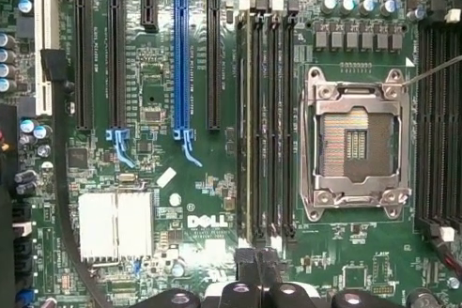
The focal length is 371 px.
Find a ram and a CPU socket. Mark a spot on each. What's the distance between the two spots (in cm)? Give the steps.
Ram: at (246, 125), depth ≈ 23.8 cm
CPU socket: at (353, 142), depth ≈ 24.8 cm
Gap across the image ≈ 7.3 cm
Depth gap = 24.8 − 23.8 = 1.0 cm
Straight-line distance = √(gap across the image² + depth gap²) = √(7.3² + 1.0²) = 7.4 cm
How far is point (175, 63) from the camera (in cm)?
23.3
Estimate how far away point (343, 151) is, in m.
0.25
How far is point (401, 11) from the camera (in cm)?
25.0
